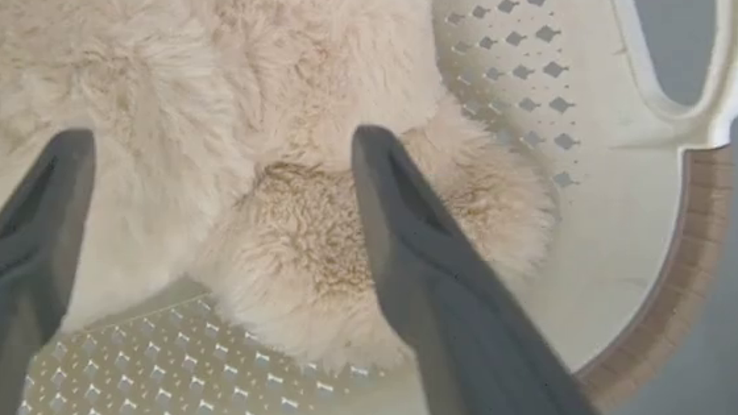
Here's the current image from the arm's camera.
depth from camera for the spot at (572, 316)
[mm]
213 millimetres.
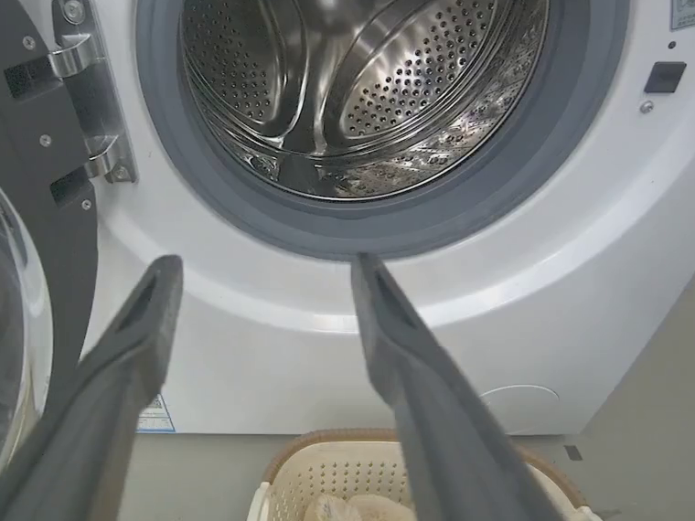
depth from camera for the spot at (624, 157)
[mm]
377 millimetres.
